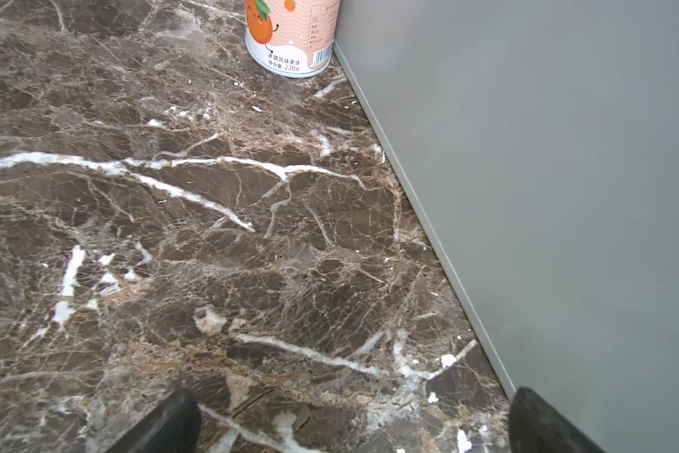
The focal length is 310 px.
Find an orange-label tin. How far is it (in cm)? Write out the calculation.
Pixel: (292, 15)
Edges: (245, 14), (338, 14)
Size in the image = 338 - 245 = 93 px
Physical size ≈ 7.0 cm
Distance = focal length · physical size / size in the image = 310 · 7.0 / 93 = 23.3 cm
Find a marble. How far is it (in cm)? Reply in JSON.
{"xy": [103, 194], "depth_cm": 18.4}
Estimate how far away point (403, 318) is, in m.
0.19
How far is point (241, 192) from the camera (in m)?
0.21
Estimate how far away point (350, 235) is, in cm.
21.0
